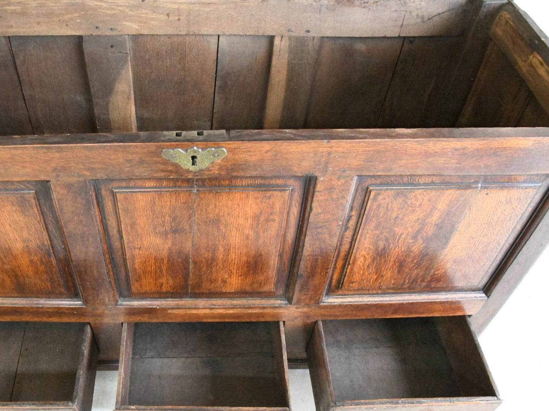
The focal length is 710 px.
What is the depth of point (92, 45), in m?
1.508
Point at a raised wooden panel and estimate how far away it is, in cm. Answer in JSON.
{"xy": [201, 236], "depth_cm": 124.3}
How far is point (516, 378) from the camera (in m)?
1.586
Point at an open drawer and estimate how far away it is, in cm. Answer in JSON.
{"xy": [399, 375], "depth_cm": 145.6}
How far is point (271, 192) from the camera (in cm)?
117.2
